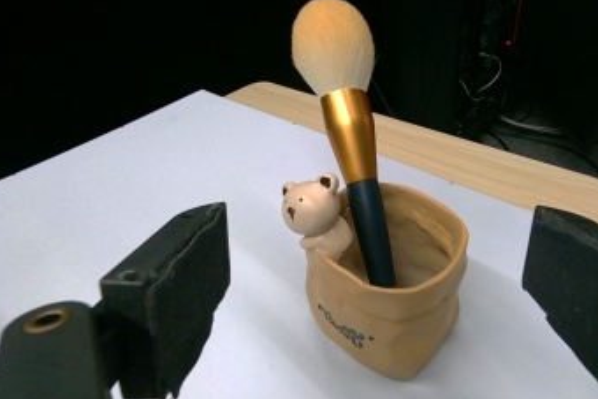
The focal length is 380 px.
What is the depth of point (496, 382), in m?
0.194
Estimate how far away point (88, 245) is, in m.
0.318
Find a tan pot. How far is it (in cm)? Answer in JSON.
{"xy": [389, 324], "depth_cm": 16.8}
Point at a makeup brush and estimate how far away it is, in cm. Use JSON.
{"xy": [333, 41], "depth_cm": 18.6}
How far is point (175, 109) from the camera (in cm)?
51.0
